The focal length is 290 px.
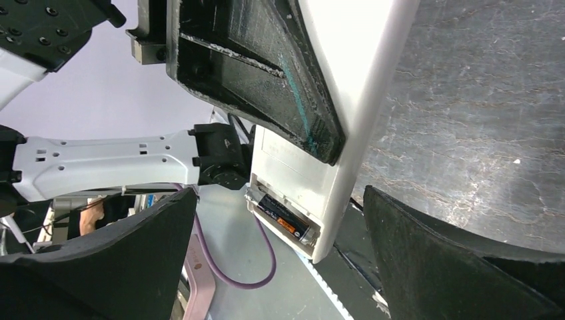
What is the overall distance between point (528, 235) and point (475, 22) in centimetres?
19.2

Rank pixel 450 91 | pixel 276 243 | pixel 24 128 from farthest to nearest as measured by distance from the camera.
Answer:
pixel 24 128 > pixel 276 243 > pixel 450 91

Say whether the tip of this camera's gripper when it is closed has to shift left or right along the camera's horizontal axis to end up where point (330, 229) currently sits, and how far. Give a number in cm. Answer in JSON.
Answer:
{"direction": "right", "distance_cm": 2.4}

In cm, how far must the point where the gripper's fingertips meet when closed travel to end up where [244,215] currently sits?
44.5

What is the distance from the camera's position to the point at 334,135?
4.09 inches

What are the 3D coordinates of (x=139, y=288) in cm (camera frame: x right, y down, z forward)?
(-4.5, 4.1, 9.1)

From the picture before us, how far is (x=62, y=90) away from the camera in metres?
0.545

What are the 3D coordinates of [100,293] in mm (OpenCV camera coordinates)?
(-45, 33, 72)

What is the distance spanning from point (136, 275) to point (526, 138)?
286 millimetres

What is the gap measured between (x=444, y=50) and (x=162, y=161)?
340 millimetres

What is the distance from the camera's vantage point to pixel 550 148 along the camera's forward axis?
0.715ft

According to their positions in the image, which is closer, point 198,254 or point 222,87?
point 222,87

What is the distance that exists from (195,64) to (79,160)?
0.277m

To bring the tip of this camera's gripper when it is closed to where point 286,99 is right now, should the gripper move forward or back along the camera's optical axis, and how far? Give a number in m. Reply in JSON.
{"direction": "back", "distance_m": 0.038}

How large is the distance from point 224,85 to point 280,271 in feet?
1.318

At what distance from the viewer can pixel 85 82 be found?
55.9 centimetres

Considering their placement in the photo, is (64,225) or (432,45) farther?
(64,225)

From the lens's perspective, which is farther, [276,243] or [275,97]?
[276,243]

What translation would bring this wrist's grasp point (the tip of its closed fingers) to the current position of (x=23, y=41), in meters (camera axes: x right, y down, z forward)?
(-0.155, -0.090, 0.025)

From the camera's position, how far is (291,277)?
44.7cm

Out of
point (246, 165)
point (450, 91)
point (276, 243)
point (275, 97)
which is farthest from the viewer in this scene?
point (276, 243)

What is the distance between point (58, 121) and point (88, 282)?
2.125 feet

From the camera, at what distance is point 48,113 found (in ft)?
1.808

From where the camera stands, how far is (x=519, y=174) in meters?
0.232

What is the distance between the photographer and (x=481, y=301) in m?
0.062

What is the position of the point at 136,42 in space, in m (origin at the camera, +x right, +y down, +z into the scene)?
(-0.063, -0.051, 0.124)

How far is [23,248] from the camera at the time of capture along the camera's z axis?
0.524m
